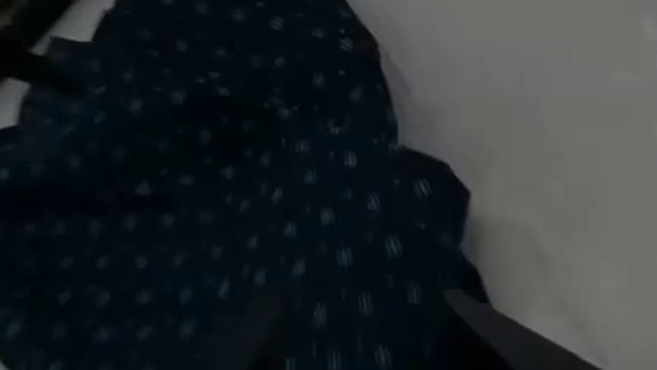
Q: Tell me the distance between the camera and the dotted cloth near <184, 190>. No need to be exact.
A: Approximately 22 centimeters
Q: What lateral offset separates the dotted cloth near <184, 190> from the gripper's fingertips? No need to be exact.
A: Left: 6 centimeters
